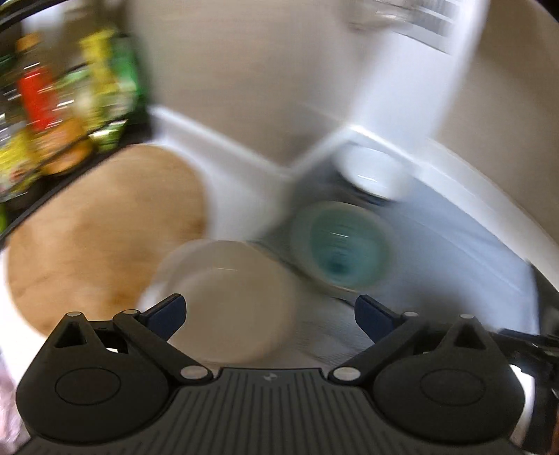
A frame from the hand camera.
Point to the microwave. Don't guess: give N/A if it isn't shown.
N/A
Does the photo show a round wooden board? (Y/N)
Y.
